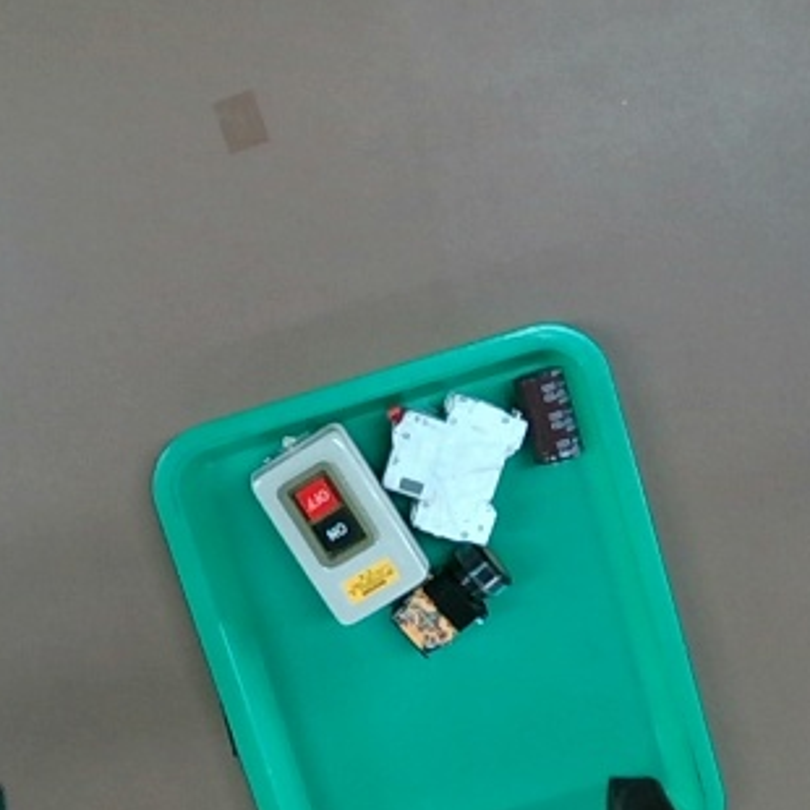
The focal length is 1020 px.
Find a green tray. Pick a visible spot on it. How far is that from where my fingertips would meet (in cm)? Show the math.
Where the fingertips would meet: pixel (313, 801), depth ≈ 16.4 cm
Green tray: pixel (429, 793), depth ≈ 61.0 cm
Ahead = object depth − fingertip depth = 61.0 − 16.4 = 44.6 cm
Right of the fingertips ≈ 4.2 cm
Down from the fingertips ≈ 16.4 cm
Distance = √(ahead² + right² + down²) = √(44.6² + 4.2² + 16.4²) = 47.7 cm
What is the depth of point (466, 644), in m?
0.596
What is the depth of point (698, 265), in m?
0.571
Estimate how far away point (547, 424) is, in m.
0.549
